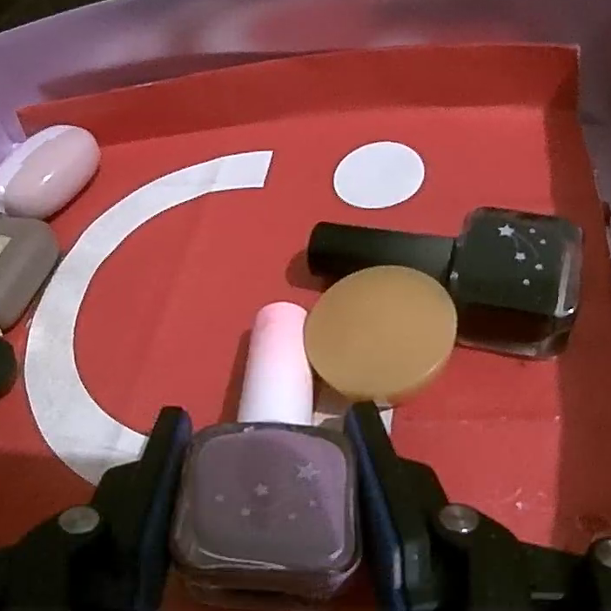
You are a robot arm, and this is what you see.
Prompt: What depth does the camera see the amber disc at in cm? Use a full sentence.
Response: From the viewpoint of this photo, the amber disc is 12.5 centimeters away.

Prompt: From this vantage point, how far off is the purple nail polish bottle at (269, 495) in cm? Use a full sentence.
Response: From the lens, the purple nail polish bottle at (269, 495) is about 9.3 centimeters away.

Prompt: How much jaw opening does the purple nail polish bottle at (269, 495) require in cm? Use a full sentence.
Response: The purple nail polish bottle at (269, 495) measures 3.2 centimeters across.

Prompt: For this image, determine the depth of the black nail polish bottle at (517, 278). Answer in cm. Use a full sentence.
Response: The black nail polish bottle at (517, 278) has a depth from the camera of 12.1 centimeters.

